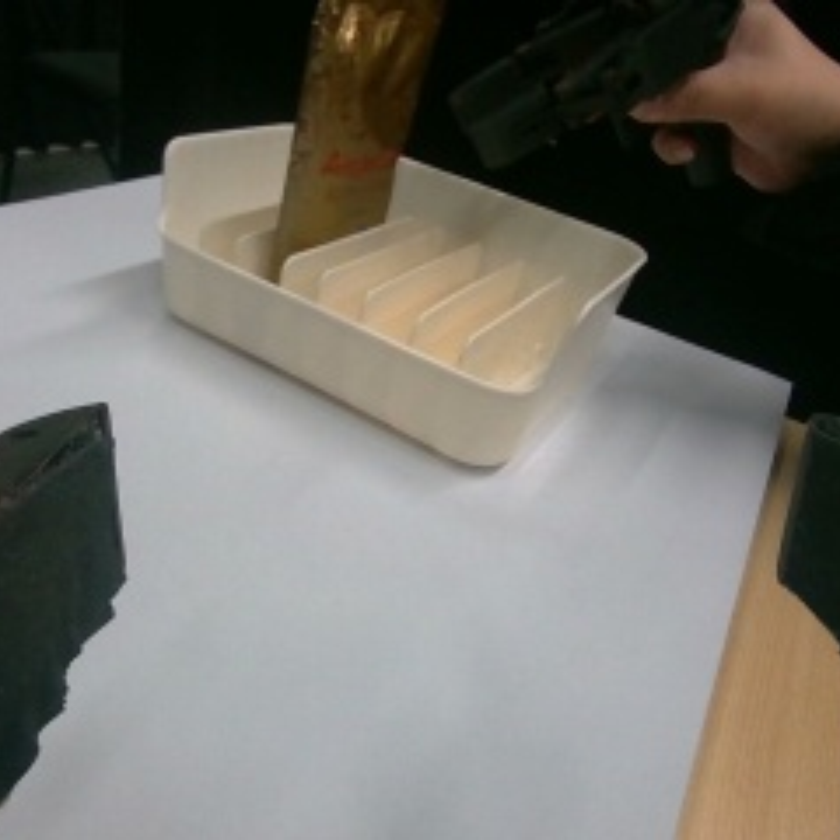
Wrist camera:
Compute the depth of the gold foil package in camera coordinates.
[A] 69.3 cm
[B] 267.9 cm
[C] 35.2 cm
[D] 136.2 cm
C

